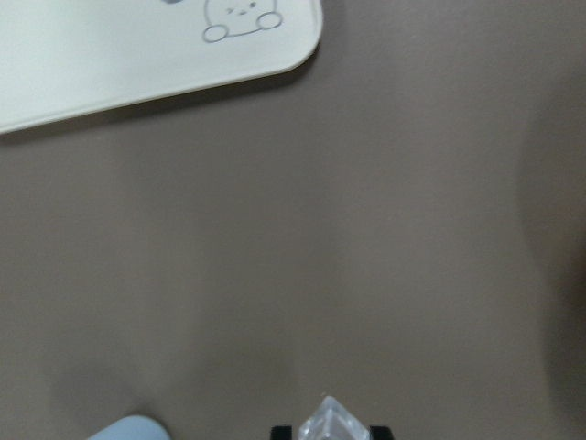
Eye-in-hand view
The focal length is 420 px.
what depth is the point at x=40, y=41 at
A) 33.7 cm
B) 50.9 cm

A

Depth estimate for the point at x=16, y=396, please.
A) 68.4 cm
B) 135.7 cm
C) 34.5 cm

C

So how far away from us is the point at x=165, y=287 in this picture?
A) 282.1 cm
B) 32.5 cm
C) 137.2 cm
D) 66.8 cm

B

